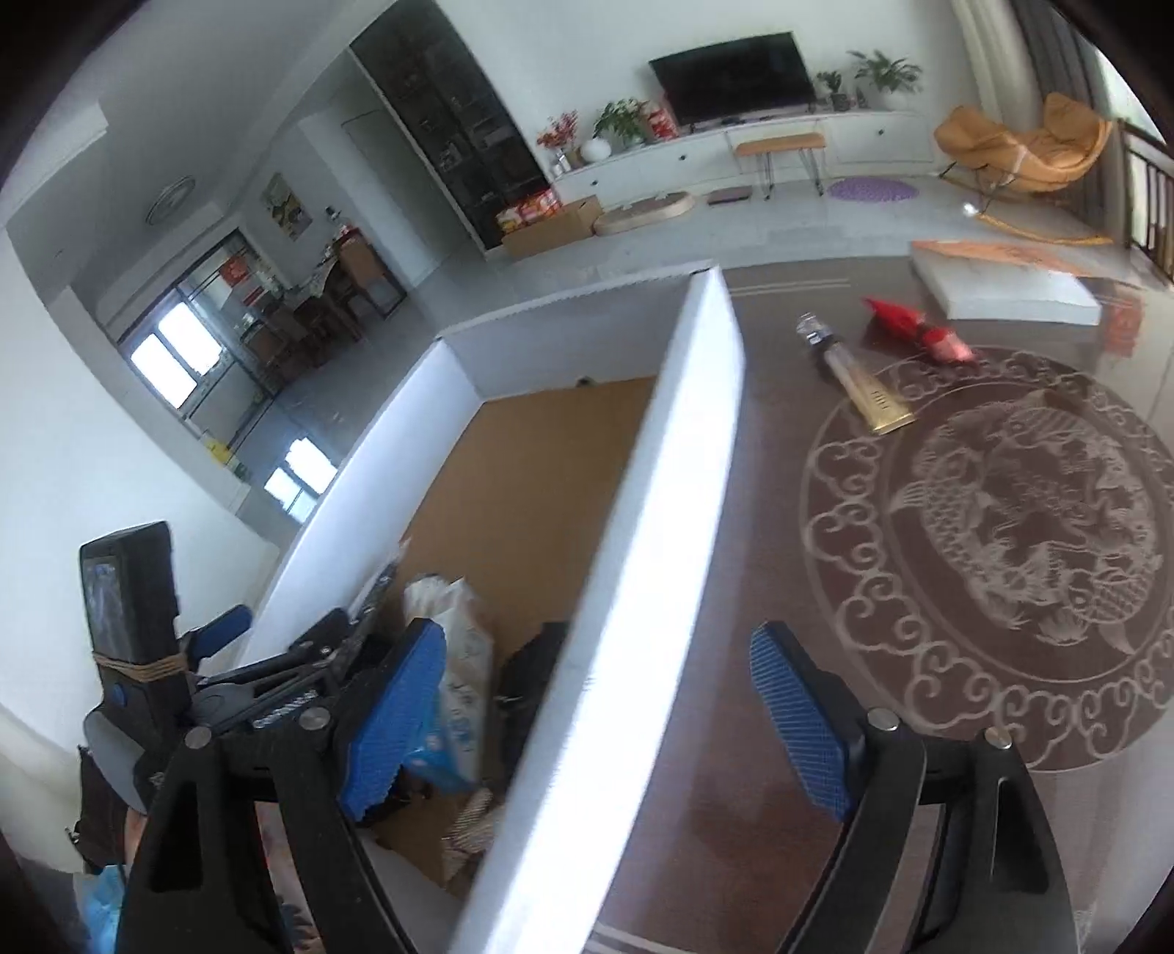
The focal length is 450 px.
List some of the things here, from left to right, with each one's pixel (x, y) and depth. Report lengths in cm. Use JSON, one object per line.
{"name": "white blue plastic package", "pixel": [447, 754], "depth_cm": 19.6}
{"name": "brown cardboard box", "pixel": [574, 222], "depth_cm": 239.4}
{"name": "white cardboard box", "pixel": [577, 789], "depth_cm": 14.6}
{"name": "green potted plant", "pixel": [622, 119], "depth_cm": 203.8}
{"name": "small wooden bench", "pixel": [763, 150], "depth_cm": 166.1}
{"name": "purple round mat", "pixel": [864, 189], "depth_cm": 159.2}
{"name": "gold cosmetic tube", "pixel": [883, 412], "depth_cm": 27.2}

